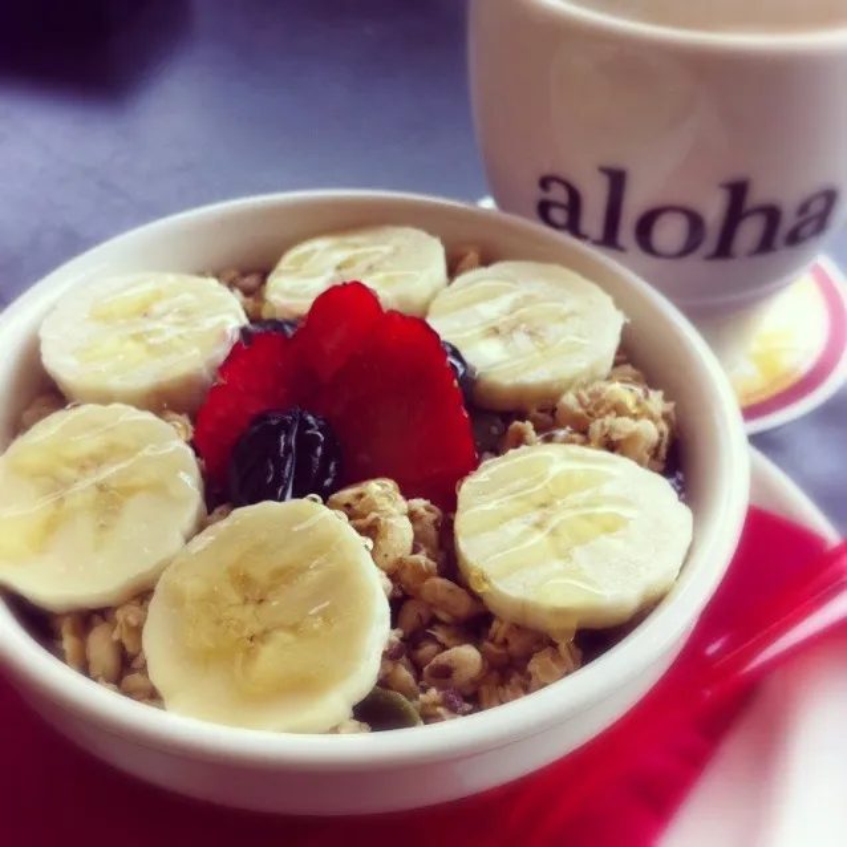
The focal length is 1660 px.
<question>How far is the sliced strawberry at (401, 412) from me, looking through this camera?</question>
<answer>23.7 centimetres.</answer>
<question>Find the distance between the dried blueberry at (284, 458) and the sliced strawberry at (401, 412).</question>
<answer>2.0 centimetres.</answer>
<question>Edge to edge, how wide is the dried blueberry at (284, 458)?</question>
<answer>1.6 centimetres.</answer>
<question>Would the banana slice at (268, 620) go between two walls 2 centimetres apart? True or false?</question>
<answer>False.</answer>
